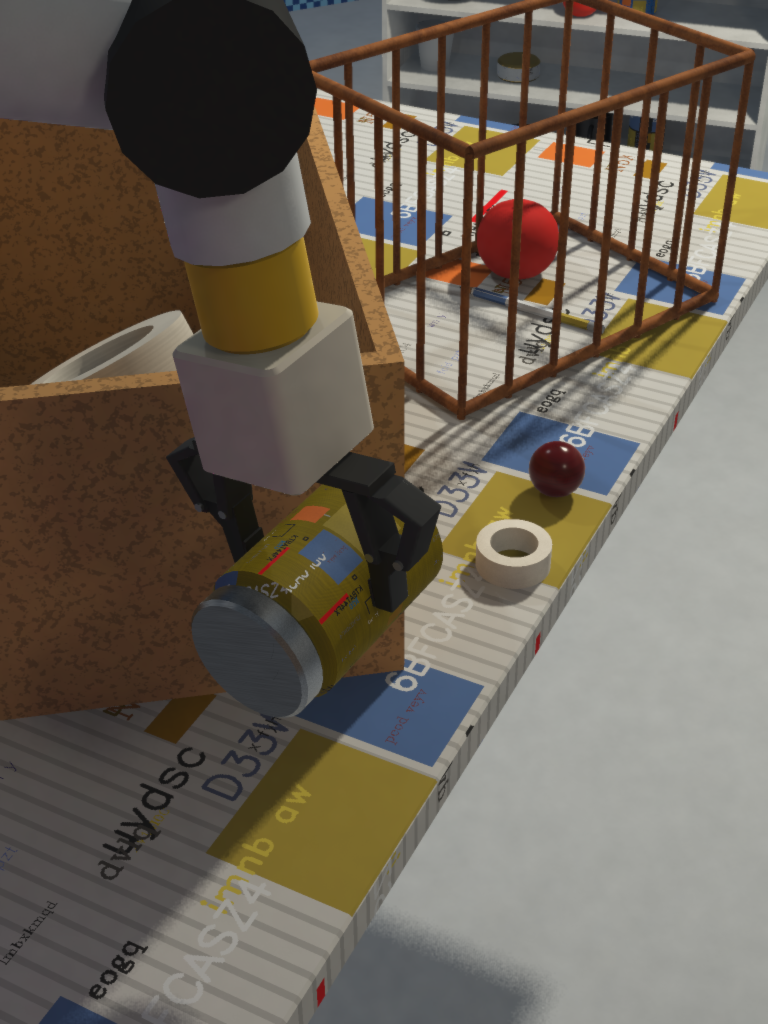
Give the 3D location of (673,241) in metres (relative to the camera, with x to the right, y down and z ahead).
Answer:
(0.253, -0.236, 1.236)

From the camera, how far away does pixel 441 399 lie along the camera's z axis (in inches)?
42.99

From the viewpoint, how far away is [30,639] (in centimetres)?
80.3

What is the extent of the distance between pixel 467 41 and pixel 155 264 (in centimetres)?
200.4

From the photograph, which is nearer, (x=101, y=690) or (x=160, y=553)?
(x=160, y=553)

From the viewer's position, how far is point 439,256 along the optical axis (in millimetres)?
1273

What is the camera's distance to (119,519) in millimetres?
763

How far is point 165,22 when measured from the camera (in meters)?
0.475

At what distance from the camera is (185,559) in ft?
2.583

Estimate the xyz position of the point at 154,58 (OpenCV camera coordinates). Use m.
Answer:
(-0.078, -0.154, 0.482)

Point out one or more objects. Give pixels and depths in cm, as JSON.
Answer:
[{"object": "pencil", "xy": [533, 309], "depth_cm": 120.9}, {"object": "jar", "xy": [298, 609], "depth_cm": 61.7}]

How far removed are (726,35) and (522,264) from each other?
1569 mm

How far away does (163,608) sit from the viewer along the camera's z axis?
2.644 ft

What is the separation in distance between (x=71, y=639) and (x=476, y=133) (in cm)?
90.7

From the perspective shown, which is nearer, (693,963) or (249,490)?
(249,490)

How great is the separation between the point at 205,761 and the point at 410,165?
83.2 cm

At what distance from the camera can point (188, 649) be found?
828 millimetres
